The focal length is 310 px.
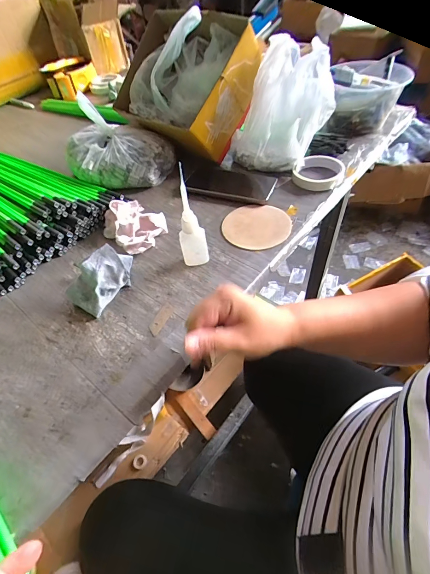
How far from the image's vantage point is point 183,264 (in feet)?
1.458

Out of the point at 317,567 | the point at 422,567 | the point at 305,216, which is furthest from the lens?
the point at 305,216

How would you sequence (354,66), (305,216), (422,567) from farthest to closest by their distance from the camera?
1. (354,66)
2. (305,216)
3. (422,567)

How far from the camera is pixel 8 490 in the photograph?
0.280m

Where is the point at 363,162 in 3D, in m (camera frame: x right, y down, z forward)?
(0.261, -0.218, 0.536)

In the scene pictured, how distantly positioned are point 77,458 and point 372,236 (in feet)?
4.590

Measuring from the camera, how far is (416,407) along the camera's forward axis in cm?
22.4

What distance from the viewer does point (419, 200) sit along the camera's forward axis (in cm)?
128.1

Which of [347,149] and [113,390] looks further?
[347,149]

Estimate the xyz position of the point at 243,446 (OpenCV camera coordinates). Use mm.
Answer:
(91, 513, 986)

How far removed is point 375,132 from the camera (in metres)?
0.579

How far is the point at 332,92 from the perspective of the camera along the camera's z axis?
53.1cm

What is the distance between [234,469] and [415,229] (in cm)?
120.4

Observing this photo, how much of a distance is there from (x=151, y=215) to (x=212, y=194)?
11.1 centimetres

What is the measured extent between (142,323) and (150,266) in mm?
99

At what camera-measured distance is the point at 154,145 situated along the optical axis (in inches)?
22.02

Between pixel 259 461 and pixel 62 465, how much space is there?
32.25 inches

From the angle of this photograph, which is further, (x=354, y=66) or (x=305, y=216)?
(x=354, y=66)

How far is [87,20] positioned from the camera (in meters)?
0.891

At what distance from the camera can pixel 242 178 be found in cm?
58.0

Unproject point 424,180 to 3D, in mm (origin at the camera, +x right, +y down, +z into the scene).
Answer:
(880, -447, 1284)

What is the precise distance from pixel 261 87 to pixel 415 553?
56.7 cm

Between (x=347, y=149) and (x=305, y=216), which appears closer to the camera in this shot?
(x=305, y=216)
